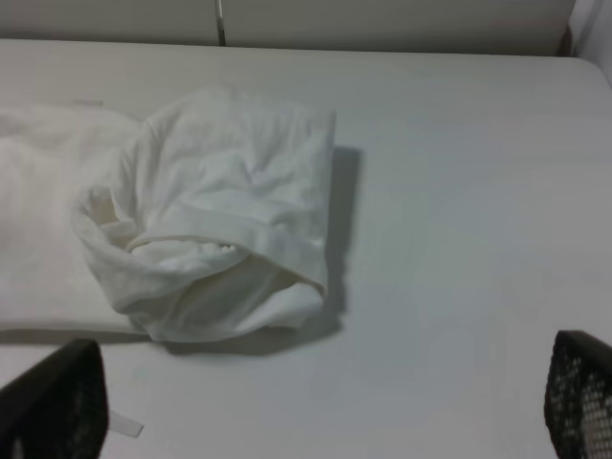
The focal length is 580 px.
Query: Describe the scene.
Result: White cloth lies on the left side of a plain, pale surface, with one piece loosely folded and rumpled. Dark, blurry gripper tips show at the lower left and lower right edges. The rest of the surface is mostly empty.
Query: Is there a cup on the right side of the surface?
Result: No, there is no cup there.
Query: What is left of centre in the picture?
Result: It is a rumpled, folded white cloth.
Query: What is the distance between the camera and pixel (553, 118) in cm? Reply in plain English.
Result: 59.7cm, roughly.
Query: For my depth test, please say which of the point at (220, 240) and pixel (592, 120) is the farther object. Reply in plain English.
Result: Pixel (592, 120) is further.
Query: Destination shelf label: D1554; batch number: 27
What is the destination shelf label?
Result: D1554
